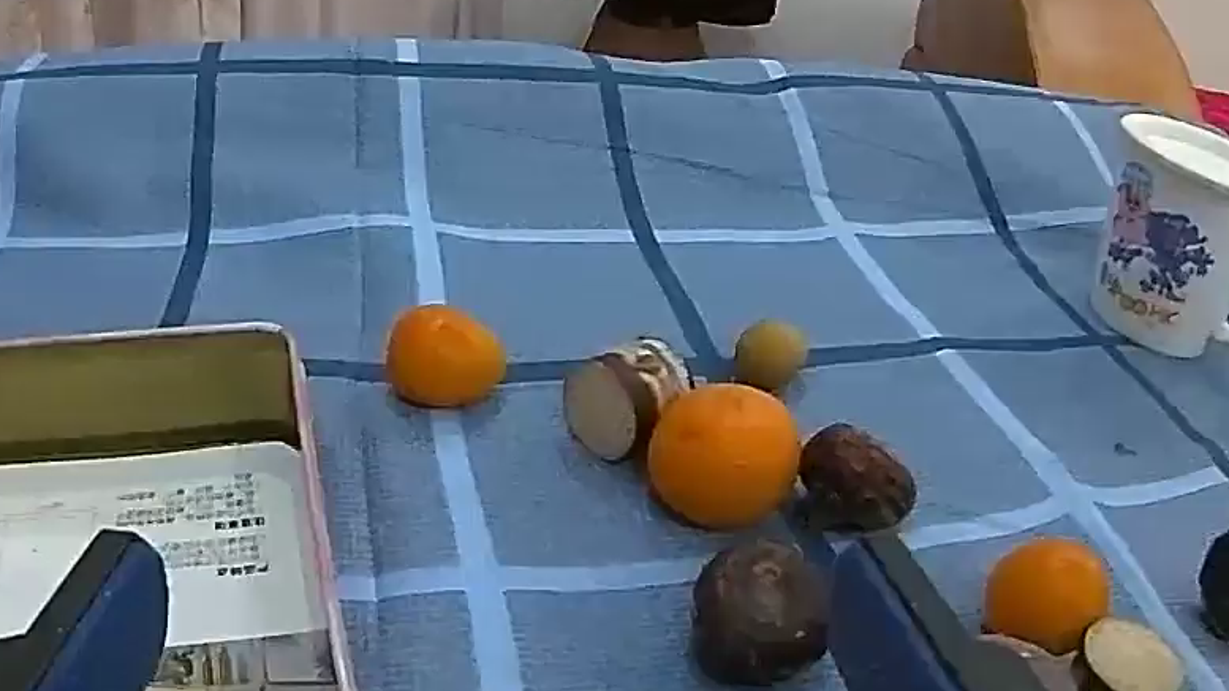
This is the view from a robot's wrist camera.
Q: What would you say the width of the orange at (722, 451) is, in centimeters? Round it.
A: 5cm
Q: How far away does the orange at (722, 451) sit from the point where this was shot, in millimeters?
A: 278mm
